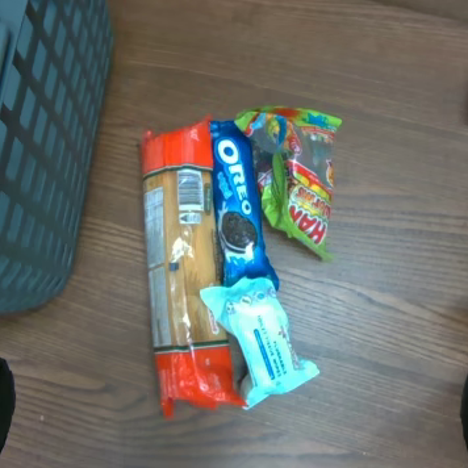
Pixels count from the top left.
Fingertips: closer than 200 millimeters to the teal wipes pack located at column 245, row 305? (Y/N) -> N
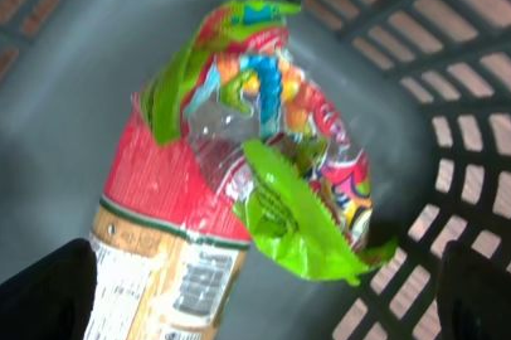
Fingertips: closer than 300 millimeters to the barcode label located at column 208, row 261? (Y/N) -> Y
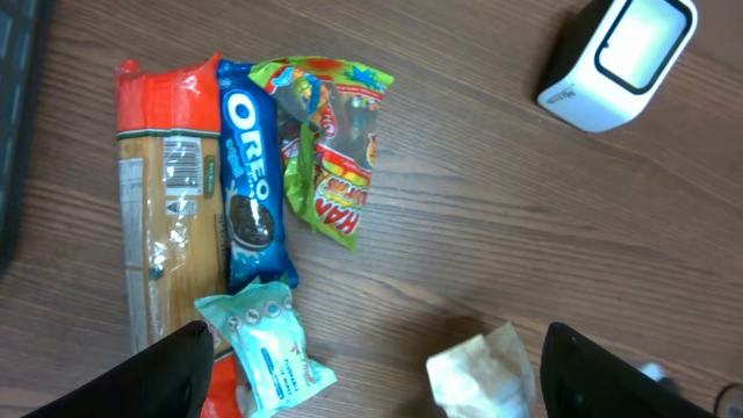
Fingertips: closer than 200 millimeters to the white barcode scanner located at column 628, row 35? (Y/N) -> N
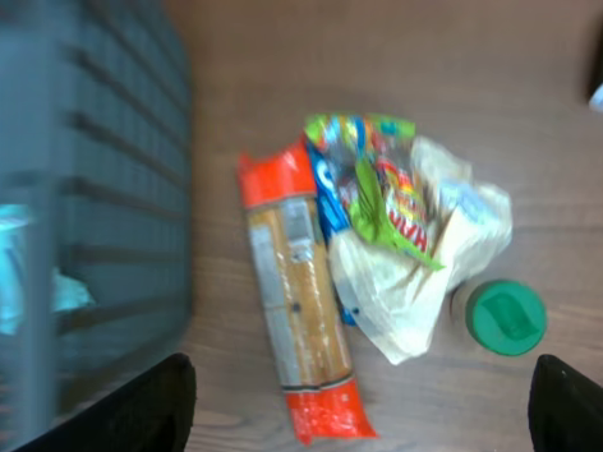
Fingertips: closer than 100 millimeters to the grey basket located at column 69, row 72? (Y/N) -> N
